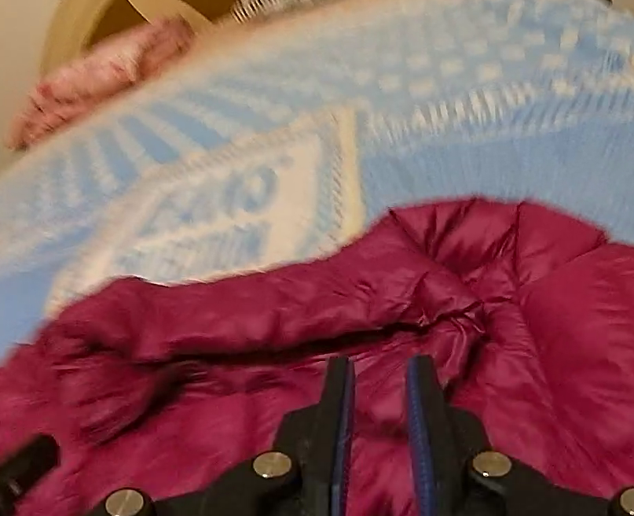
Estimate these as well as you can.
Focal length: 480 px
The Euclidean distance from the magenta puffer jacket at x=566, y=333 to point x=149, y=305 measures 243 mm.
The magenta puffer jacket at x=566, y=333 appears at a camera distance of 172 mm.
Of point x=633, y=51 and point x=255, y=0, the one farther from the camera is point x=255, y=0.
Point x=330, y=240 sits 334 mm from the camera.
The camera sees point x=361, y=140 at a depth of 430 mm.
The 3D distance between point x=255, y=0 and point x=106, y=165 comes to 777 mm.
The camera is separated from point x=149, y=305 by 299 mm.
